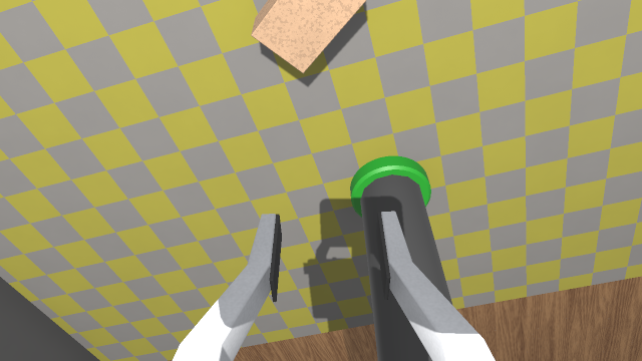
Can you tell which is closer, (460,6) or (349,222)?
(460,6)

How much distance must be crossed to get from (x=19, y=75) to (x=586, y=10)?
1.705 ft

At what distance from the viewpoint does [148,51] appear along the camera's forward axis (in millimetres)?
422

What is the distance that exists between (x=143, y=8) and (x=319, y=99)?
17.6 centimetres

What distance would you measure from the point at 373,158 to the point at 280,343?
2200 mm

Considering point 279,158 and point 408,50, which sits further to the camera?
point 279,158

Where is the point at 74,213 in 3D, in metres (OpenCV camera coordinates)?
(-0.294, 0.039, 0.550)

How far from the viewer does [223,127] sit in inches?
18.75

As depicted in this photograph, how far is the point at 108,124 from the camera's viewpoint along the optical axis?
1.547 ft

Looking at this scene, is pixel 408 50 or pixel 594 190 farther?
pixel 594 190

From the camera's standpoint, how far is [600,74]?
0.445 metres

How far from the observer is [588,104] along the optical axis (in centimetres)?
46.7

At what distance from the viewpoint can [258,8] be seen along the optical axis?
398 mm

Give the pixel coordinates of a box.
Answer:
(302, 27)

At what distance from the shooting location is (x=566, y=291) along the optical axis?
7.338ft

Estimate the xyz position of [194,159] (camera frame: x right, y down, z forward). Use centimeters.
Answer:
(-13.8, -2.2, 50.2)

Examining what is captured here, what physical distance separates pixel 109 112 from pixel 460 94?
0.350 m

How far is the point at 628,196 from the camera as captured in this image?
1.801ft
